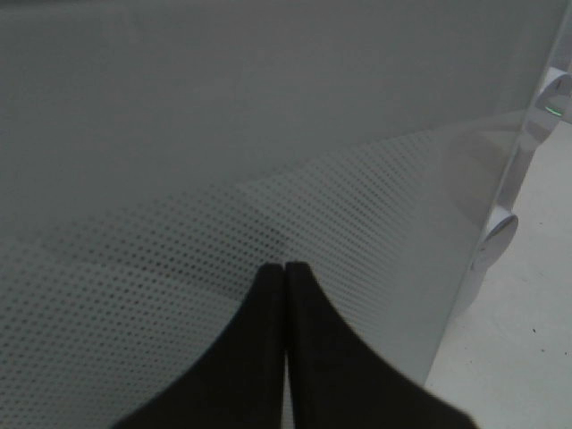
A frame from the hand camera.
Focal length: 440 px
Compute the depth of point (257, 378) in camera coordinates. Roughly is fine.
It's roughly 3 inches from the lens.
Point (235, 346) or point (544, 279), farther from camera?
Point (544, 279), by depth.
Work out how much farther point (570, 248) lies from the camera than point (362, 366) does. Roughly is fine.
Approximately 14 inches.
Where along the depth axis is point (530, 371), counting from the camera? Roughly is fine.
Estimated at 14 inches.
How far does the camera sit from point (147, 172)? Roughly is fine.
The depth is 4 inches.
